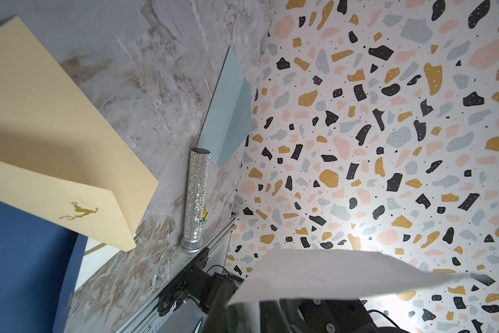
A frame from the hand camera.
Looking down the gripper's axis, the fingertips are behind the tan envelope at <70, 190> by 3.4 inches.
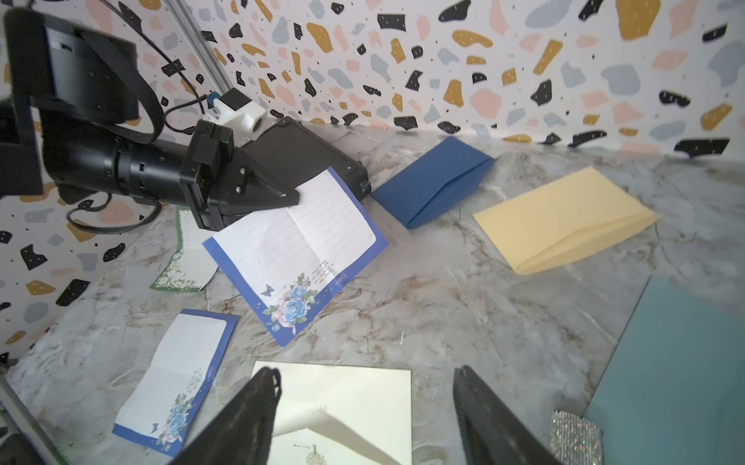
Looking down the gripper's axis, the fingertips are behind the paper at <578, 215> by 11.9 inches.
